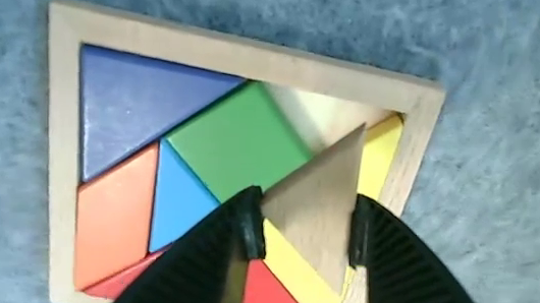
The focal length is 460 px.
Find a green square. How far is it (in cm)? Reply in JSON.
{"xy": [236, 142], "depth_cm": 14.7}
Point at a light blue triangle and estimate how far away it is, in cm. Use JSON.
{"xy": [179, 196], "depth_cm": 15.6}
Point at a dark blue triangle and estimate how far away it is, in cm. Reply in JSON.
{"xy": [128, 105], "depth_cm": 14.3}
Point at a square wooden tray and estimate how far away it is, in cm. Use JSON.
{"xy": [63, 130], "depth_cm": 14.8}
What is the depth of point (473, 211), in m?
0.170
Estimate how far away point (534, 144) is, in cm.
15.9
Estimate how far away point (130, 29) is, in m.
0.134
